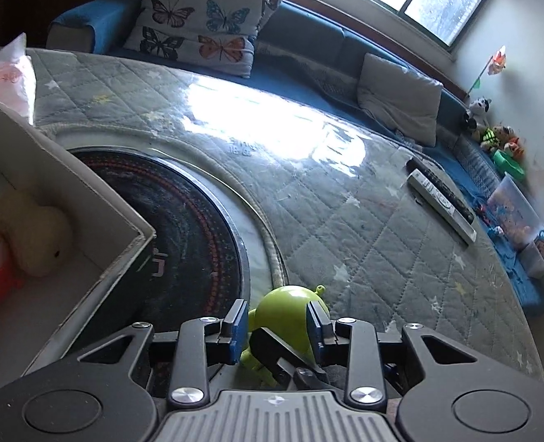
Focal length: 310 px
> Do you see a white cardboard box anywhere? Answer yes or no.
yes
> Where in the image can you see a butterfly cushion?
(201,21)
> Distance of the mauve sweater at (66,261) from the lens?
not found
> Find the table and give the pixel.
(317,199)
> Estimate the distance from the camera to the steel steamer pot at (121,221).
not in view
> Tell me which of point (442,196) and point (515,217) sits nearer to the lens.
point (442,196)
